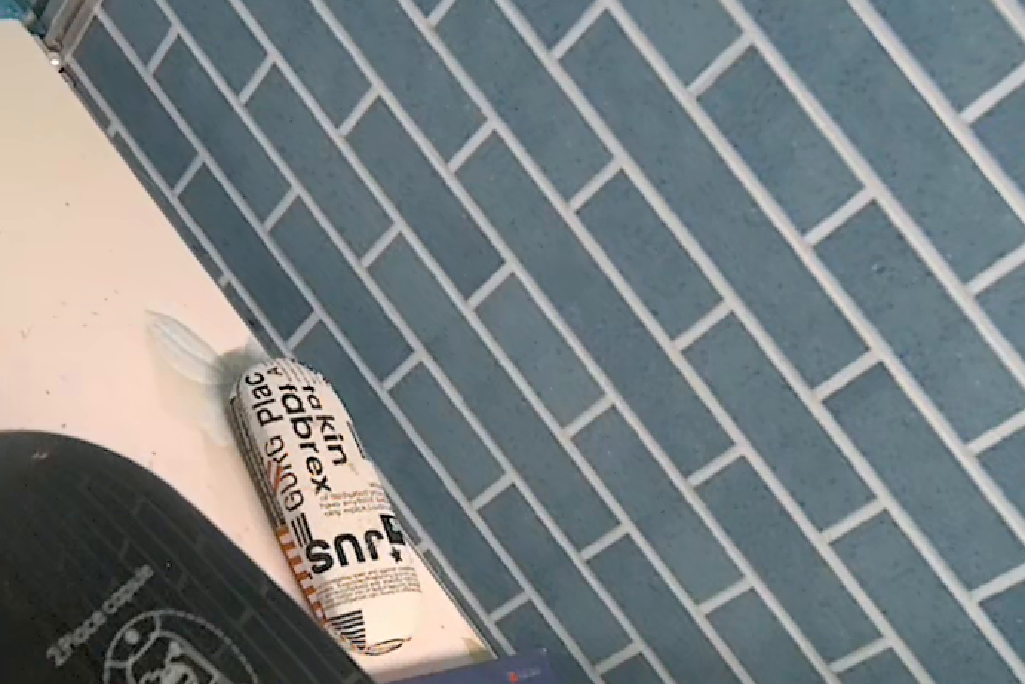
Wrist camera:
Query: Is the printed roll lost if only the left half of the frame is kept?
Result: no
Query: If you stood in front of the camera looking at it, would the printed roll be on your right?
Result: yes
